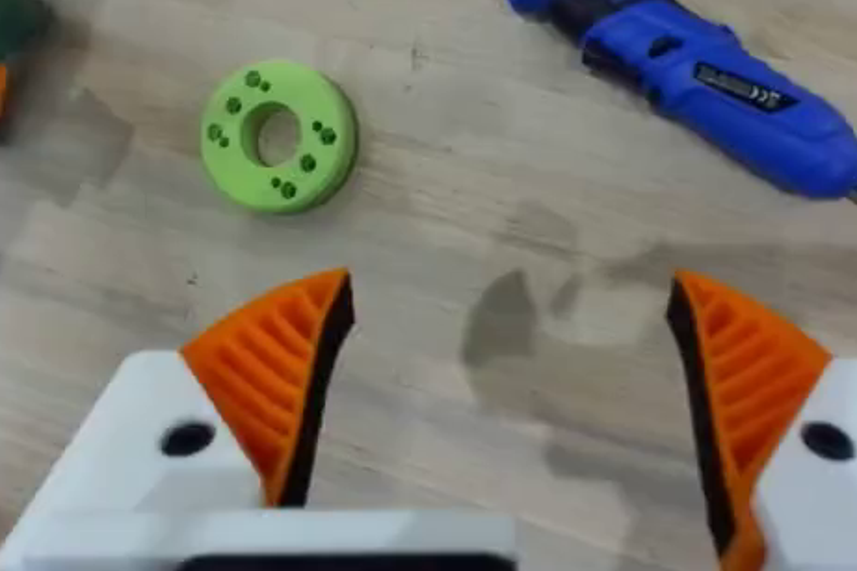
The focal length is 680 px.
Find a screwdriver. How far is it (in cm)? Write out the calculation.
Pixel: (686, 66)
Edges: (681, 123), (737, 37)
Size in pixels = √((737 - 681)² + (123 - 37)²) = 103 px
True size ≈ 4.9 cm
Distance = focal length · true size / size in pixels = 680 · 4.9 / 103 = 32.3 cm
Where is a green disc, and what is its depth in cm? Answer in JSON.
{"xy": [276, 134], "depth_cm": 40.2}
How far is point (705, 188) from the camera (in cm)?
36.8
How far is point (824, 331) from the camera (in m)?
0.36
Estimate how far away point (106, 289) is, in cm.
42.0
